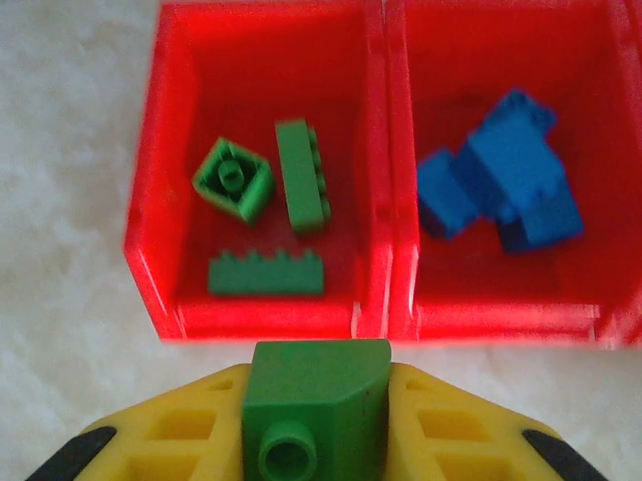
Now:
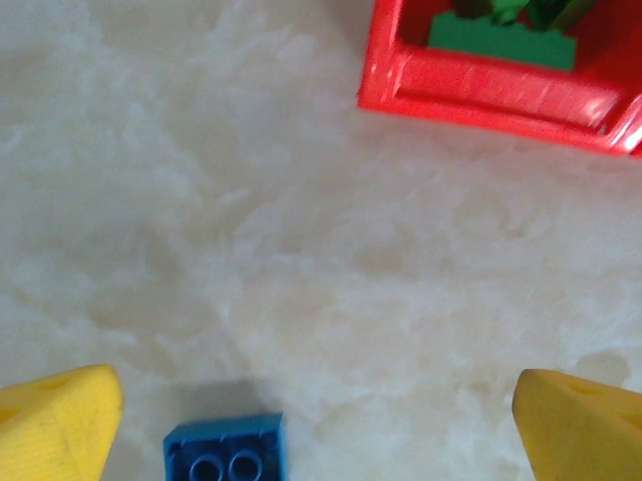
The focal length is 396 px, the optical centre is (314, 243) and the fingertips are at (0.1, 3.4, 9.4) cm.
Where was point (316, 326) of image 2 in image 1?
out of view
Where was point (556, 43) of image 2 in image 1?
[308, 266]
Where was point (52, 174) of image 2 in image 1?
out of view
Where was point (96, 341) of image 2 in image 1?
out of view
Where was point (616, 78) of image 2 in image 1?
[353, 294]
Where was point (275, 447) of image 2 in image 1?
out of view
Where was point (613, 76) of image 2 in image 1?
[351, 292]
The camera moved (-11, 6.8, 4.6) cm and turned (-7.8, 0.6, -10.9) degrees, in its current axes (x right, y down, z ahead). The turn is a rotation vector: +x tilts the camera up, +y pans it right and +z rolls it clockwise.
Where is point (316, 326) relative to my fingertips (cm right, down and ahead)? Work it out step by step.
Match in image 1: out of view, so can't triangulate
Depth by eye ≈ 18.7 cm
Right of the camera = (x - centre x) · depth / focal length = (316 - 314) · 18.7 / 396 = 0.1 cm
Down from the camera = (y - centre y) · depth / focal length = (326 - 243) · 18.7 / 396 = 3.9 cm
Offset = (right, down, depth) - fingertips = (0.1, 3.9, 18.7) - (0.1, 3.4, 9.4) = (0.0, 0.5, 9.3) cm
Would closing now pinch that exact spot? no
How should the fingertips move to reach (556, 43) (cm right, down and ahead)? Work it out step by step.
Match in image 1: (308, 266)
Lens distortion: small
Corrected for the turn = (308, 266) rotated by (7.8, -0.6, 10.9) degrees = (305, 210)
Disparity in x = 305 - 556 = -251 px
Pixels from centre = 305 - 314 = -9 px
Depth = (focal length · move right - pixels from centre · move ahead) / disparity = (396 · (-11) - (-9) · 4.6) / (-251) = (-4356 - (-41.4)) / (-251) = -4314.6 / (-251) = 17.2 cm
Right of the camera ≈ 10.7 cm
Down from the camera ≈ -8.8 cm
Offset = (right, down, depth) - fingertips = (10.7, -8.8, 17.2) - (0.1, 3.4, 9.4) = (10.6, -12.2, 7.8) cm
Would closing now pinch that exact spot? no
